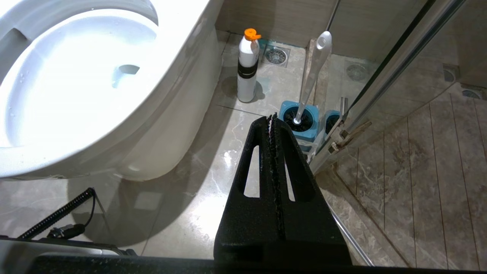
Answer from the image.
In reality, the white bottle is 5.5 cm wide.
